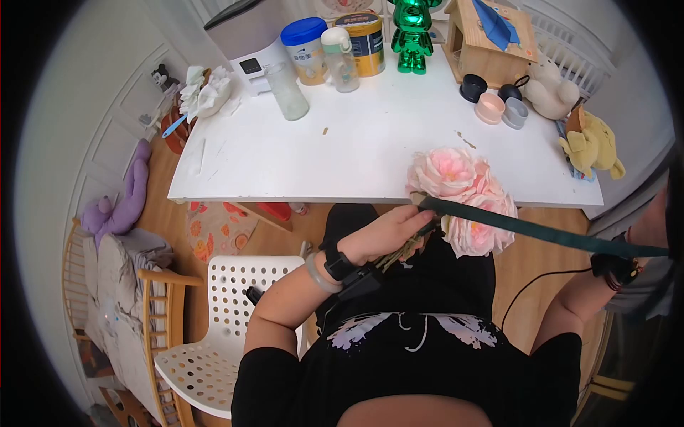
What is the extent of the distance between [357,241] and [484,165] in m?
0.196

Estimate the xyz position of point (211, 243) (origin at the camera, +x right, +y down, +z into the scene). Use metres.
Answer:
(-0.964, 0.248, 1.304)

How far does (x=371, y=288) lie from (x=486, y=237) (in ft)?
0.584

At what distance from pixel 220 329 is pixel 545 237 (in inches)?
39.24

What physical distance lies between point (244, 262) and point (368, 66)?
0.802m

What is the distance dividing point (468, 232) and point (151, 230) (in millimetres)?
2420

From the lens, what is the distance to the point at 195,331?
3.670 feet

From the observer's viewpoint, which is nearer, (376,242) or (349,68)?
(376,242)

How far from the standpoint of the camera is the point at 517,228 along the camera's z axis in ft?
0.544

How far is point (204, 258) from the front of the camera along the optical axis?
1.251 meters

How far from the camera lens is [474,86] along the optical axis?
460 mm

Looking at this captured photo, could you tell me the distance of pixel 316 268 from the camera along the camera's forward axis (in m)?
0.304

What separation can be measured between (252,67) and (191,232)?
4.668 feet

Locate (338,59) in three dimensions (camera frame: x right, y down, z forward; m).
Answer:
(-0.028, -0.385, 0.469)

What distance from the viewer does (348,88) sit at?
52.6 cm

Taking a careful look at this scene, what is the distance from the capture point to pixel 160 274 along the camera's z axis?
2.990 feet

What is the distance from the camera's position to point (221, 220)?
4.449ft

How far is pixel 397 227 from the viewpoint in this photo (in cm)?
29.2

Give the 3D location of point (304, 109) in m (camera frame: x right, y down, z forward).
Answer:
(-0.116, -0.254, 0.516)
